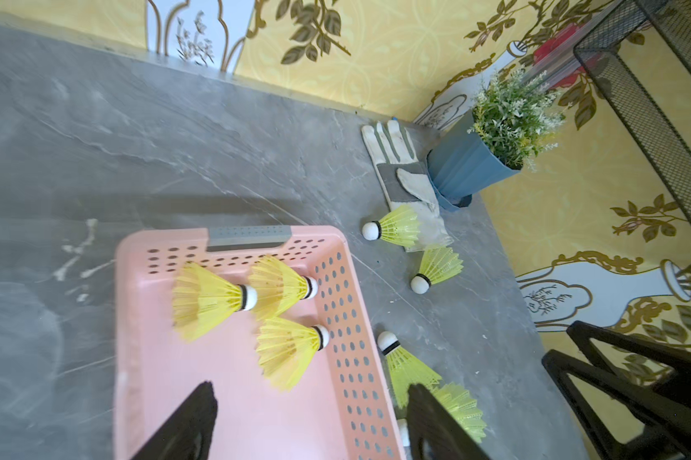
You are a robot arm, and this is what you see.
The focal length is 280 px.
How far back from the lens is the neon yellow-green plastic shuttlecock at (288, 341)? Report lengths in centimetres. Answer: 28.7 centimetres.
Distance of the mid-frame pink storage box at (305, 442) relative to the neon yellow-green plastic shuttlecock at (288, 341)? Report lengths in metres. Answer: 0.101 metres.
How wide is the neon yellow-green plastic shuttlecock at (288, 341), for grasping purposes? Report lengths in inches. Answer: 2.4 inches.
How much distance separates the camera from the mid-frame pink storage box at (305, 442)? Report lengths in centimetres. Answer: 29.0 centimetres.
